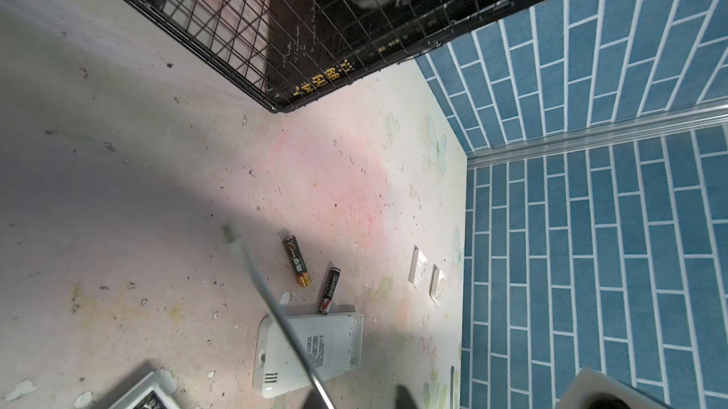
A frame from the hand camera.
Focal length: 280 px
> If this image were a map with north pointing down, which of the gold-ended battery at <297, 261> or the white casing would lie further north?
the white casing
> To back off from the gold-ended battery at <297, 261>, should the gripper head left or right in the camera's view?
right
